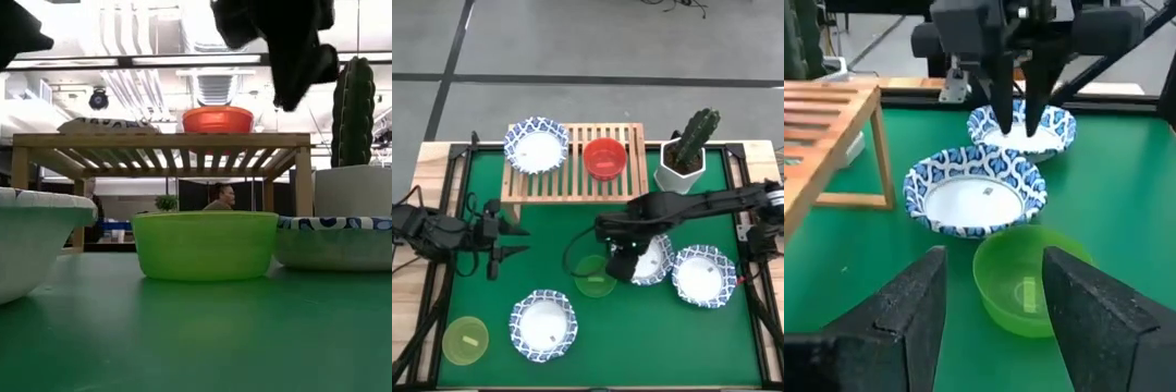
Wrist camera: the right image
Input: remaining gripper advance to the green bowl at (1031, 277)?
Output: About 24.5 cm along the axis.
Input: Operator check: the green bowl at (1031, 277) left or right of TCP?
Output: right
